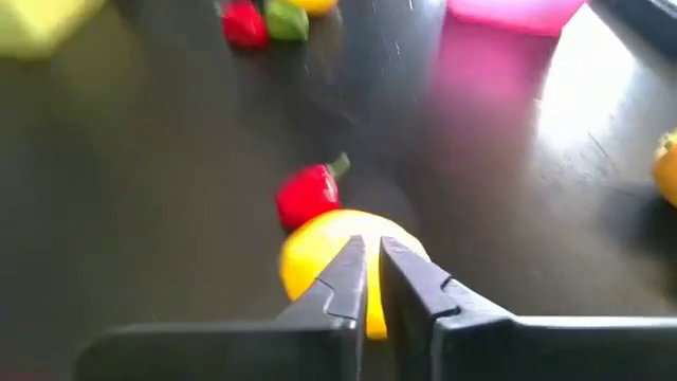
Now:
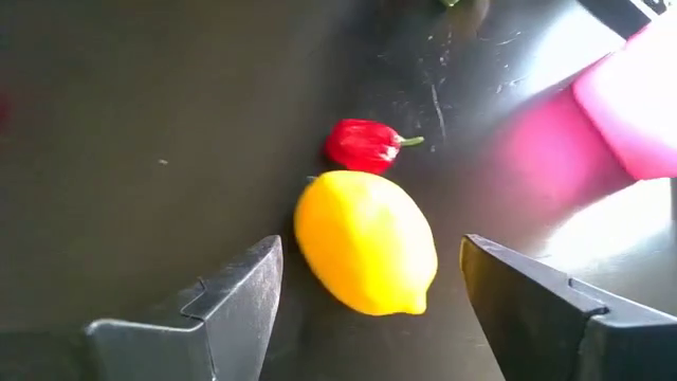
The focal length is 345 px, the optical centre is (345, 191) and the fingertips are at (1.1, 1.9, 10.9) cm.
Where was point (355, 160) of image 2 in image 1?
[307, 209]
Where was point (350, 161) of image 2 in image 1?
[304, 212]
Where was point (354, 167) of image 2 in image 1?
[313, 216]
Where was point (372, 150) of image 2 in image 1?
[316, 193]
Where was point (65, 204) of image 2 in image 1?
out of view
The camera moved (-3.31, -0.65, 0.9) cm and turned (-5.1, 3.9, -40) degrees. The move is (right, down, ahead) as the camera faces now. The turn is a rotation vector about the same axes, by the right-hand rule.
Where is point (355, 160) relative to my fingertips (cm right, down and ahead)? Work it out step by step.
Match in image 1: (307, 209)
Lens distortion: small
With the camera's turn undone = (307, 209) rotated by (5.1, -3.9, 40) degrees = (292, 144)
Shift in x = 292 - 355 = -63 px
Pixels from centre = 292 - 345 = -53 px
Depth = (focal length * move right - pixels from centre * move ahead) / shift = (345 * (-3.31) - (-53) * 0.9) / (-63) = (-1141.95 - (-47.7)) / (-63) = -1094.25 / (-63) = 17.4 cm
Right of the camera = (x - centre x) * depth / focal length = (355 - 345) * 17.4 / 345 = 0.5 cm
Down from the camera = (y - centre y) * depth / focal length = (160 - 191) * 17.4 / 345 = -1.6 cm
From the fingertips = (right, down, depth) - fingertips = (0.5, -1.6, 17.4) - (1.1, 1.9, 10.9) = (-0.6, -3.5, 6.5) cm
Is that point where the fingertips would close? no
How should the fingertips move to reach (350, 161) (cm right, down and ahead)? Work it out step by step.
Match in image 1: (304, 212)
Lens distortion: small
With the camera's turn undone = (304, 212) rotated by (5.1, -3.9, 40) degrees = (288, 144)
Shift in x = 288 - 350 = -62 px
Pixels from centre = 288 - 345 = -57 px
Depth = (focal length * move right - pixels from centre * move ahead) / shift = (345 * (-3.31) - (-57) * 0.9) / (-62) = (-1141.95 - (-51.3)) / (-62) = -1090.65 / (-62) = 17.6 cm
Right of the camera = (x - centre x) * depth / focal length = (350 - 345) * 17.6 / 345 = 0.3 cm
Down from the camera = (y - centre y) * depth / focal length = (161 - 191) * 17.6 / 345 = -1.5 cm
From the fingertips = (right, down, depth) - fingertips = (0.3, -1.5, 17.6) - (1.1, 1.9, 10.9) = (-0.8, -3.4, 6.7) cm
Is that point where the fingertips would close? no
